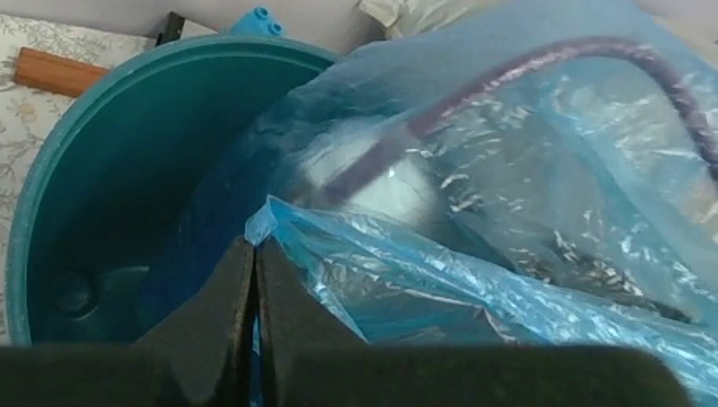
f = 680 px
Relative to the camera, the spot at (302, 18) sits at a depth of 26 in.
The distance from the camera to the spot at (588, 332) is 8 in.
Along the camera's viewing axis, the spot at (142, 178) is 15 in out.
